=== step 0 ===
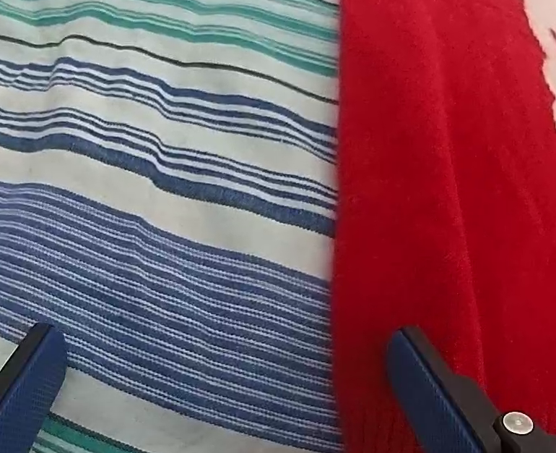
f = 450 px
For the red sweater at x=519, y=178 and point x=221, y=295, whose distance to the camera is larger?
The red sweater at x=519, y=178.
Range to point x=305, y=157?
Approximately 15.8 cm.
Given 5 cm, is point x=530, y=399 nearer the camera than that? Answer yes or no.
No.
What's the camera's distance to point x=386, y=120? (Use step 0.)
Approximately 16.0 cm.
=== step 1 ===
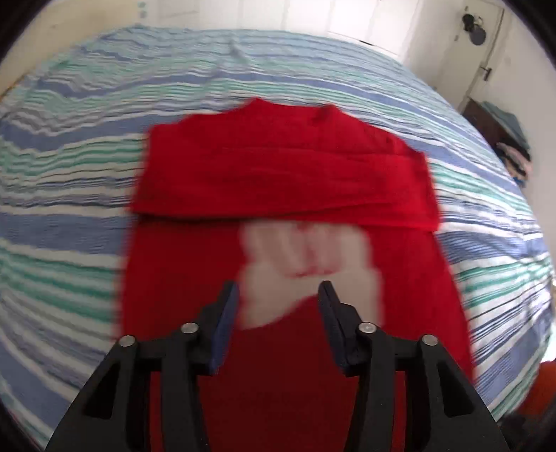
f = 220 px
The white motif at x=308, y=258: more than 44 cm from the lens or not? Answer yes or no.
No.
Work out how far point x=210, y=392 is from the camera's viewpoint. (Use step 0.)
Approximately 12.0 cm.
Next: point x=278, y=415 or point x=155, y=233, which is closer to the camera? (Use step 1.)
Point x=278, y=415.
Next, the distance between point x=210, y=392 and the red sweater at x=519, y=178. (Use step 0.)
Approximately 14.1 cm.
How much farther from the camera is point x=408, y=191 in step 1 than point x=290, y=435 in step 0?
14.2 cm.
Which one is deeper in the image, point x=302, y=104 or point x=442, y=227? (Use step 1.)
Point x=302, y=104.
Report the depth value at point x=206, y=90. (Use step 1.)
Approximately 36.5 cm.
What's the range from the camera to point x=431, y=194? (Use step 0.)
Approximately 14.4 cm.
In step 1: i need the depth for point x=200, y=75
Approximately 41.3 cm.
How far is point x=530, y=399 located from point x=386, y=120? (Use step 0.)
Approximately 11.4 cm.
